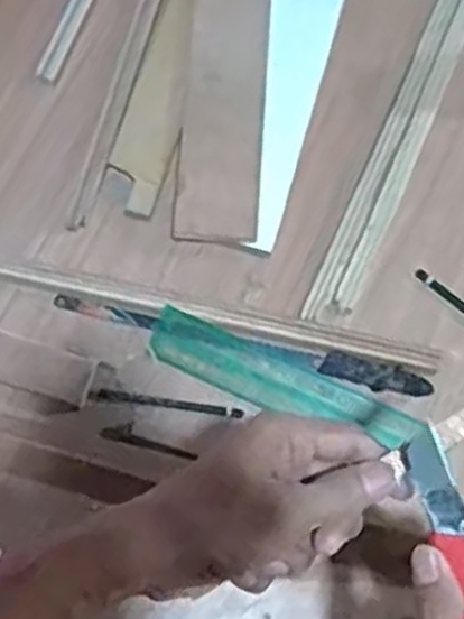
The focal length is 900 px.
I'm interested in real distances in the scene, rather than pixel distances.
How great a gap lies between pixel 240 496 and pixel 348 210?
43.5 cm

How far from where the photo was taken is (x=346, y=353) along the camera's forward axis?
0.73 meters

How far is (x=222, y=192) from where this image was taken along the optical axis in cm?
76.3

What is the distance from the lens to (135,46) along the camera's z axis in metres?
0.82

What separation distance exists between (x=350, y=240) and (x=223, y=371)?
15.5 cm

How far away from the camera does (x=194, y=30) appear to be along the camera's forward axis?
821 millimetres

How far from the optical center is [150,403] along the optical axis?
2.357 feet

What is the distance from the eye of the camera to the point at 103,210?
773 mm

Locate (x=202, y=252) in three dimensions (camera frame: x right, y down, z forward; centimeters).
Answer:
(-2.6, -4.7, 76.7)

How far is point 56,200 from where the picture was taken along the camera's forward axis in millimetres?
776

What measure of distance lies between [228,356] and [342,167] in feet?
0.66

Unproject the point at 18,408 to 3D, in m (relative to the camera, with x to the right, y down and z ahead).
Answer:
(-0.171, 0.080, 0.714)

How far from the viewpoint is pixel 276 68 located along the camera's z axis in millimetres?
800

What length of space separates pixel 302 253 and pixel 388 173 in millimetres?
106

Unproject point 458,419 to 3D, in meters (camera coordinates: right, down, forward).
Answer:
(0.110, 0.054, 0.437)

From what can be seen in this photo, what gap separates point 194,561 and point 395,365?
0.37m

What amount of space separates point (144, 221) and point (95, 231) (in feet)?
0.14

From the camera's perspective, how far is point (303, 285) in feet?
2.49
